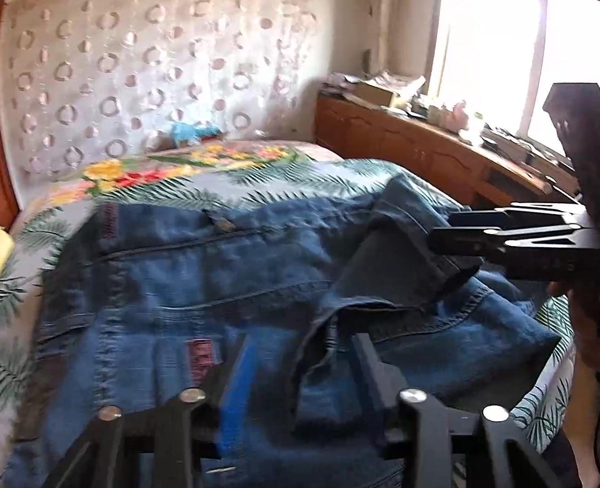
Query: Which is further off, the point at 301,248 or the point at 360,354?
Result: The point at 301,248
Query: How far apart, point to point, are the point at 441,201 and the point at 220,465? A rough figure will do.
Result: 449mm
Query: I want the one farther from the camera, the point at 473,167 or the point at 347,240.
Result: The point at 473,167
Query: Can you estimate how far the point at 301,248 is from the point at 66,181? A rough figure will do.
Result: 1213mm
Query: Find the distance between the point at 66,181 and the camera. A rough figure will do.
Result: 878mm
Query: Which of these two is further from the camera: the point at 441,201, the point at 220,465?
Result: The point at 441,201
